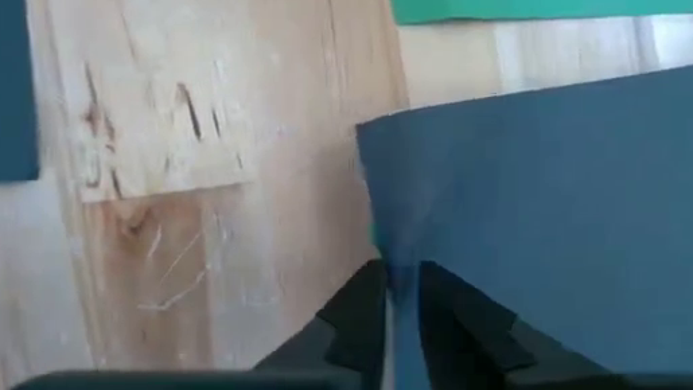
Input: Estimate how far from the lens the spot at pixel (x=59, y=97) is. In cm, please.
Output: 10.8
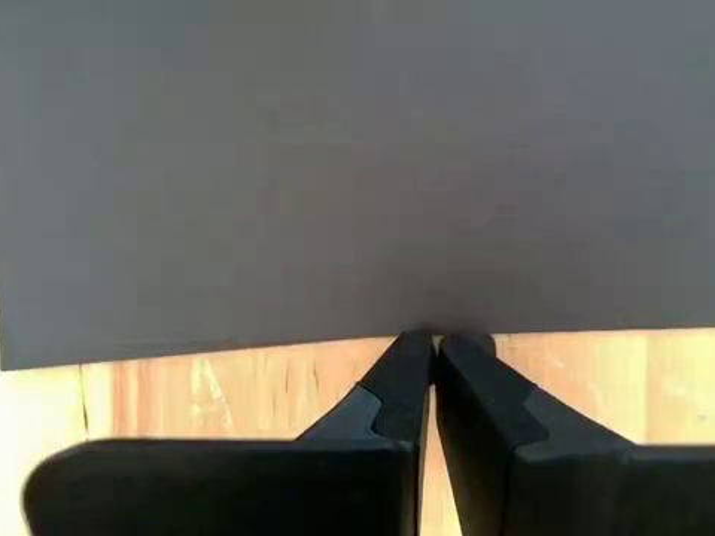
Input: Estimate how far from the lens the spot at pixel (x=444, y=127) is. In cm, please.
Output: 9.9
